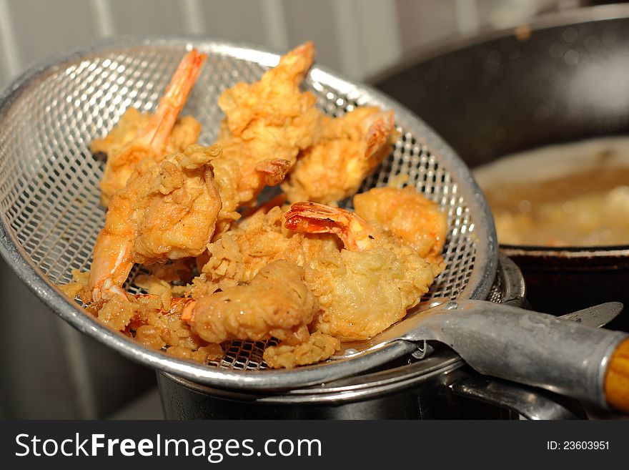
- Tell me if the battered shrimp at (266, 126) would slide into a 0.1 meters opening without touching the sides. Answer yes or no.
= yes
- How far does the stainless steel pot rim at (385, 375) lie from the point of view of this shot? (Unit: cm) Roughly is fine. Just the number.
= 47
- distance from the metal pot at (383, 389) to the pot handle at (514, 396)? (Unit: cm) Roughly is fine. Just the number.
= 5
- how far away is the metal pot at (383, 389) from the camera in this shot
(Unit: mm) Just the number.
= 468
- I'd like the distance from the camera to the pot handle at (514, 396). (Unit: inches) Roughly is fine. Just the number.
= 18
